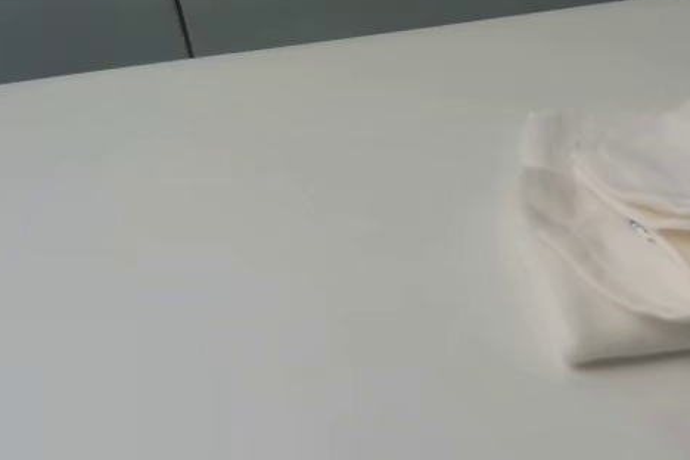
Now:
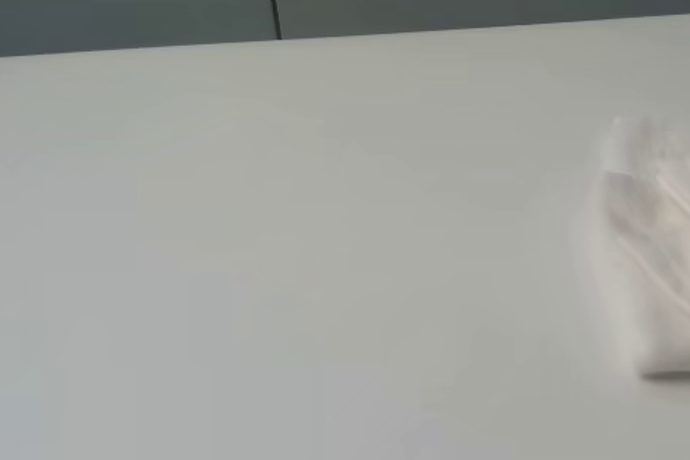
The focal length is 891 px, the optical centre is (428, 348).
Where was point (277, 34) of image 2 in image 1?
[189, 52]
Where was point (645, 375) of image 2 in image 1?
[574, 364]
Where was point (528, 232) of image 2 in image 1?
[451, 232]
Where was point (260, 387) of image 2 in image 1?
[190, 408]
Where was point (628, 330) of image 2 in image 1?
[555, 322]
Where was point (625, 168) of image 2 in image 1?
[542, 162]
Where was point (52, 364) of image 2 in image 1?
out of view
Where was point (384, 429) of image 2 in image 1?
[319, 440]
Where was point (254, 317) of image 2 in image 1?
[180, 339]
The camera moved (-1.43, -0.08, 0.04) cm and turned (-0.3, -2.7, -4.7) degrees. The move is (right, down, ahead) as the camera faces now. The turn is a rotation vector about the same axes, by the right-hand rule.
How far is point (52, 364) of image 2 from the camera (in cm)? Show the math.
Match in image 1: out of view, so can't triangulate
Estimated depth ≈ 46.8 cm
